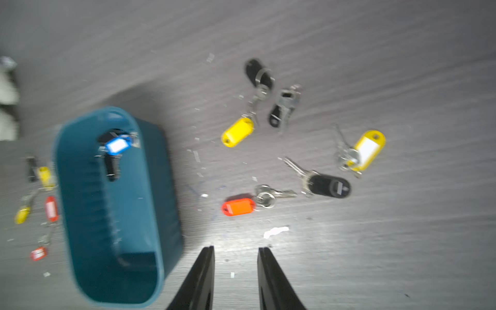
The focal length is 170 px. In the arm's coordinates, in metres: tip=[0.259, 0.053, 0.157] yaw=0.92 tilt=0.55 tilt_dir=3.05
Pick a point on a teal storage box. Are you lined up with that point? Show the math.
Teal storage box: pixel (119, 216)
Going straight down, the gripper lands at: (276, 195)
Offset right in the image ≈ -0.268 m
Offset up in the image ≈ -0.053 m
Image right, in the arm's axes = (cos(yaw), sin(yaw)) = (cos(0.92), sin(0.92)) = (0.606, 0.796)
Image up, in the arm's axes = (-sin(yaw), cos(yaw)) = (-0.796, 0.606)
Move = offset right × image right + offset up × image up = -0.268 × (0.606, 0.796) + (-0.053) × (-0.796, 0.606) = (-0.120, -0.245) m
Target = tip + move = (0.259, 0.053) + (-0.120, -0.245) = (0.139, -0.192) m
Distance to move = √((-0.120)² + (-0.245)²) = 0.273 m
Lined up (within 0.02 m)? 0.273 ≥ 0.02, so no
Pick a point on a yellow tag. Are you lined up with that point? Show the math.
Yellow tag: pixel (241, 128)
Going straight down, the gripper lands at: (276, 195)
Offset right in the image ≈ -0.046 m
Offset up in the image ≈ 0.085 m
Image right, in the arm's axes = (cos(yaw), sin(yaw)) = (cos(0.92), sin(0.92)) = (0.606, 0.796)
Image up, in the arm's axes = (-sin(yaw), cos(yaw)) = (-0.796, 0.606)
Move = offset right × image right + offset up × image up = -0.046 × (0.606, 0.796) + 0.085 × (-0.796, 0.606) = (-0.096, 0.015) m
Target = tip + move = (0.259, 0.053) + (-0.096, 0.015) = (0.163, 0.068) m
Distance to move = √((-0.096)² + 0.015²) = 0.097 m
Lined up (within 0.02 m)? 0.097 ≥ 0.02, so no
